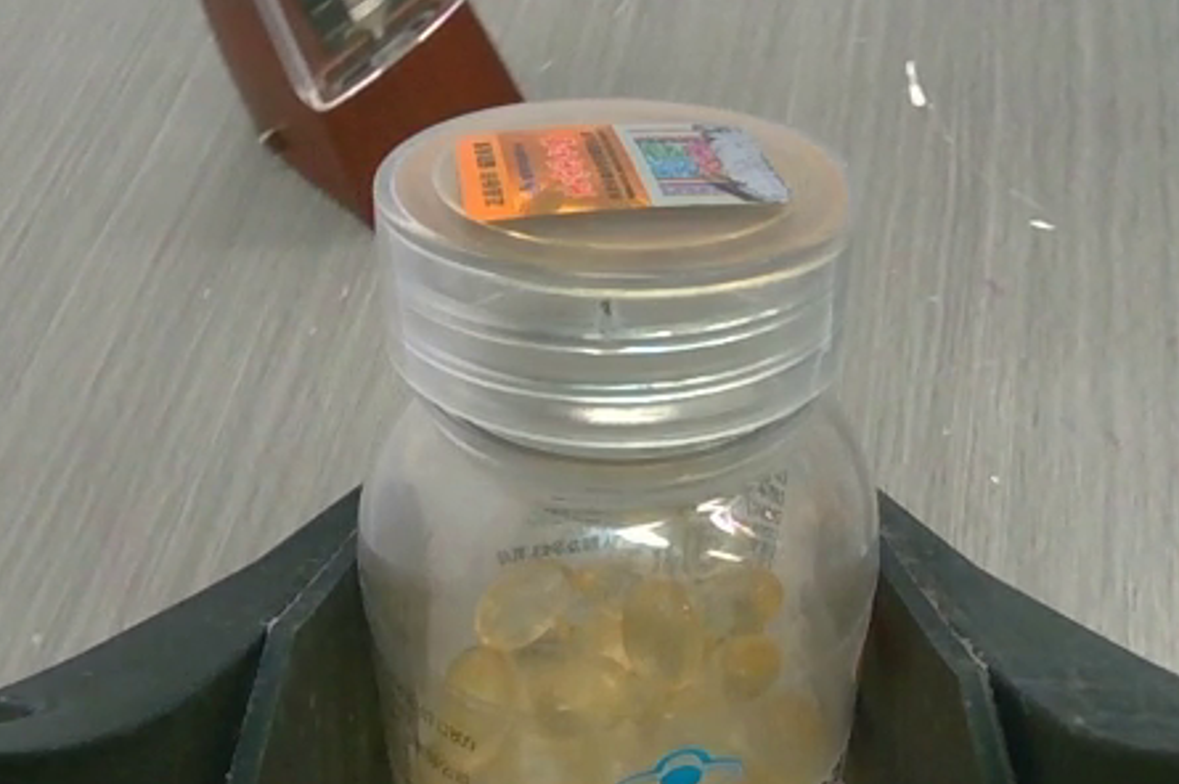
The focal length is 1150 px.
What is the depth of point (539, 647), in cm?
9.6
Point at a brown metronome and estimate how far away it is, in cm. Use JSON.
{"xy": [358, 51], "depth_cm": 44.9}
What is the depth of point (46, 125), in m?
0.567
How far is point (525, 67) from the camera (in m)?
0.536
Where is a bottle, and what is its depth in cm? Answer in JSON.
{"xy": [615, 557], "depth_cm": 9.4}
